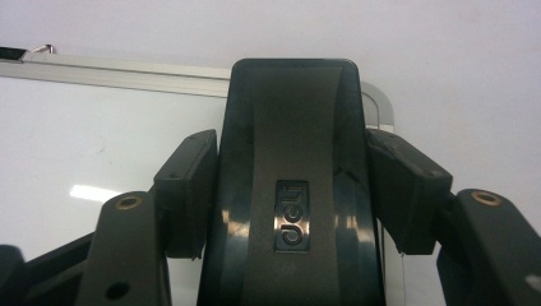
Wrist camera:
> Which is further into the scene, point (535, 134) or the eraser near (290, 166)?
Point (535, 134), it's more distant.
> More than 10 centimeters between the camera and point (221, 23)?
Yes.
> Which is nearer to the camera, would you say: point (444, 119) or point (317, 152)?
Point (317, 152), by the look of it.
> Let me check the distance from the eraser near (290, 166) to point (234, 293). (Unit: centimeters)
My estimate is 3.7 centimeters.
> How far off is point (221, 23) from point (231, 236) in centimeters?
Looks like 15.1 centimeters.
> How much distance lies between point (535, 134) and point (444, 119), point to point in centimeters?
They're about 4.3 centimeters apart.
